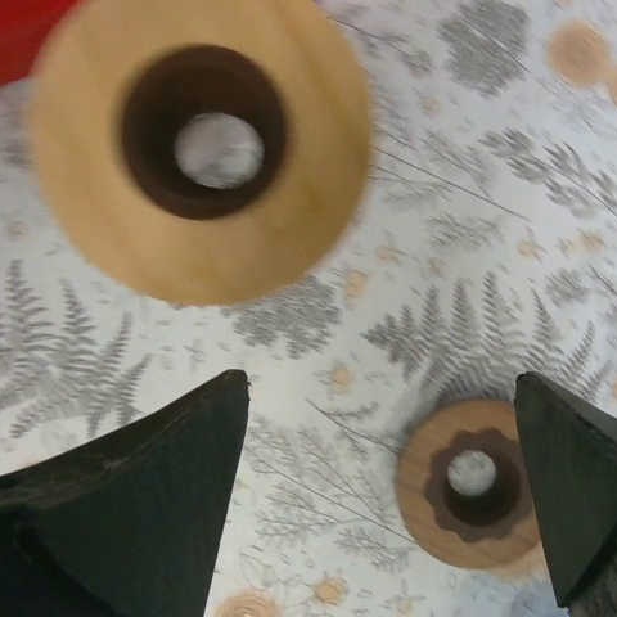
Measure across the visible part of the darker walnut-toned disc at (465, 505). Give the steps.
Physical size ≈ 9.5 cm
Opposite edges: (445, 408), (479, 568)
Size in the image = √((479 − 445)² + (568 − 408)²) = 164 px
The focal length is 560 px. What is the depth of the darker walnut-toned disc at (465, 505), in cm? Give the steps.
Depth = focal length × physical size ÷ size in the image = 560 × 9.5 ÷ 164 = 32.4 cm
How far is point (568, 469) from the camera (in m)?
0.106
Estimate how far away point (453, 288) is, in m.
0.346
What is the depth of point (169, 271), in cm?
19.3
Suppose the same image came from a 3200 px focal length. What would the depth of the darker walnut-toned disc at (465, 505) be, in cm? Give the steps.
Depth = focal length × physical size ÷ size in the image = 3200 × 9.5 ÷ 164 = 185.4 cm
